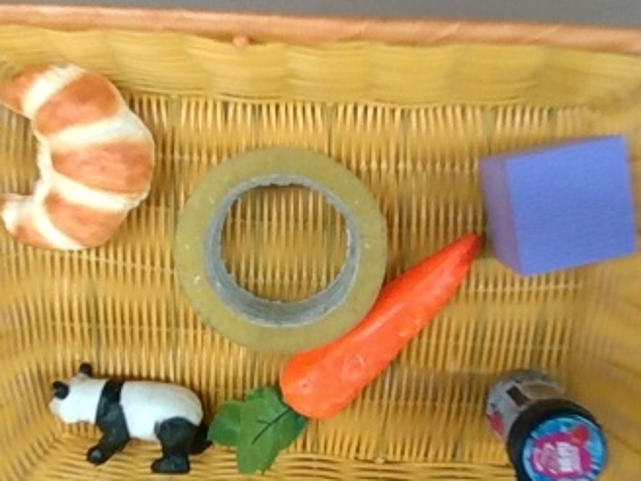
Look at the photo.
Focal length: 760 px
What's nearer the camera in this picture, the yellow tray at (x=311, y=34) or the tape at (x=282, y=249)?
the yellow tray

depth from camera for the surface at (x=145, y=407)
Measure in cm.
~43 centimetres

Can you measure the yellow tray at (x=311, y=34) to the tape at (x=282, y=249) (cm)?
~13 centimetres

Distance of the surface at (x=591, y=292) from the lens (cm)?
~44 centimetres

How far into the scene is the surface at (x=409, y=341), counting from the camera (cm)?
~43 centimetres

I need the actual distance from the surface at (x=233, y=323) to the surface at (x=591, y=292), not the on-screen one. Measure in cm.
~21 centimetres

